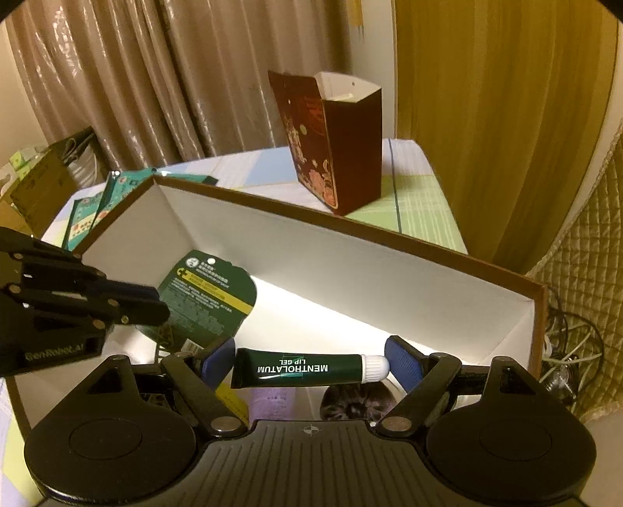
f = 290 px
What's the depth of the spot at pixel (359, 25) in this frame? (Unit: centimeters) The depth is 56.7 centimeters.
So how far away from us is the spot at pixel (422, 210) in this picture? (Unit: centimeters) Somewhere near 33.2 centimeters.
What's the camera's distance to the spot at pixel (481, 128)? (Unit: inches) It's 16.1 inches away.
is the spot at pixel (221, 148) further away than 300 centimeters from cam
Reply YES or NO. NO
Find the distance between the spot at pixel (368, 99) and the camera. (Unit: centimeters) Depth: 24.5 centimeters.
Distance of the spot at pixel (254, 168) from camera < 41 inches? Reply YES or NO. YES
